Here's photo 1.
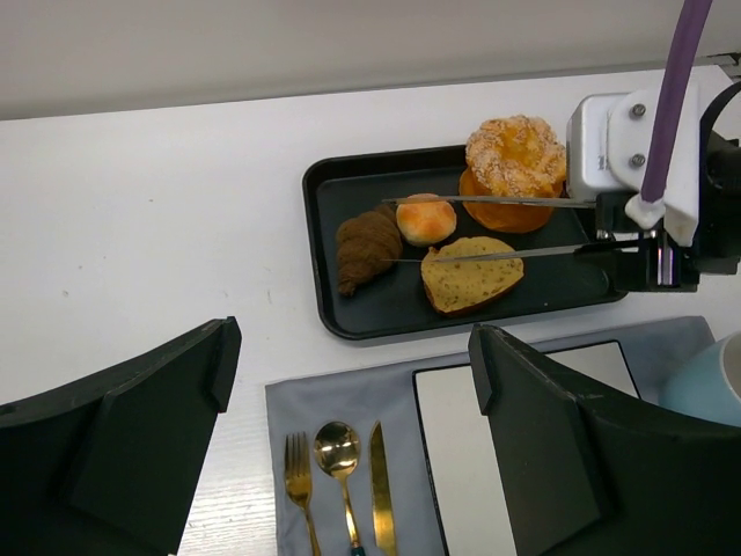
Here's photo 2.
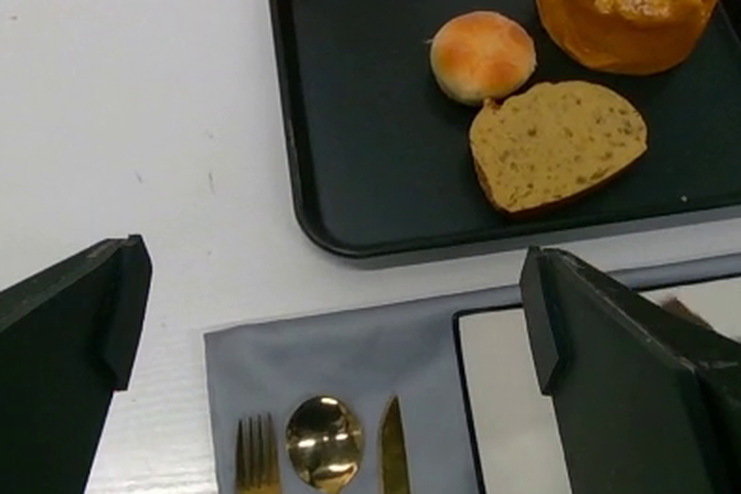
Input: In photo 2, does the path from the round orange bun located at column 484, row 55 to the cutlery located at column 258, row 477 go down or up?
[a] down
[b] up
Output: [a] down
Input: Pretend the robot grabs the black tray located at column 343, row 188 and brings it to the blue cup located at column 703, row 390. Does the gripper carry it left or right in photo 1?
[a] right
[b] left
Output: [a] right
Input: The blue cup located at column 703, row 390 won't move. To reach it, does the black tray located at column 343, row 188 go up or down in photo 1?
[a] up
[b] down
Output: [b] down
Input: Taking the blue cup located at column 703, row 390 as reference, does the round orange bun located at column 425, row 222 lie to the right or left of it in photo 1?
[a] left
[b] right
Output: [a] left
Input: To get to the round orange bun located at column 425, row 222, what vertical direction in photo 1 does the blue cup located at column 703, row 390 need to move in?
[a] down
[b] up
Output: [b] up
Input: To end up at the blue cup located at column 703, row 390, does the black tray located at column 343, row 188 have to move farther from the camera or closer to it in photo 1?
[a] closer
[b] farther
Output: [a] closer
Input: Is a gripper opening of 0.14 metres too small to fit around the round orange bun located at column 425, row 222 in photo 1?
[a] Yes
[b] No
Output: [b] No
